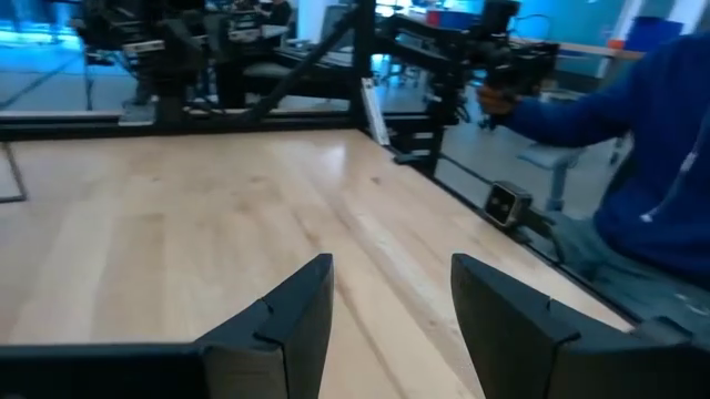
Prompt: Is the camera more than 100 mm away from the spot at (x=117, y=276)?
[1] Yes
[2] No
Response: [1] Yes

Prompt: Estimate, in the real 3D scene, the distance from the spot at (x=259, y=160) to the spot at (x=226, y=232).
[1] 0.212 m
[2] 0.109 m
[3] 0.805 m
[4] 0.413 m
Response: [1] 0.212 m

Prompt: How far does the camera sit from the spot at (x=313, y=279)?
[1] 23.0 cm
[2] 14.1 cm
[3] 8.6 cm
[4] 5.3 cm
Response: [3] 8.6 cm

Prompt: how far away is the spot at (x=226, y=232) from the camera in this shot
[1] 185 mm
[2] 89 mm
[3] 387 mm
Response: [3] 387 mm

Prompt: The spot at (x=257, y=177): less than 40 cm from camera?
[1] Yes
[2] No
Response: [2] No

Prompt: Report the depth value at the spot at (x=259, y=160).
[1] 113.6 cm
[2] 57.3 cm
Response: [2] 57.3 cm

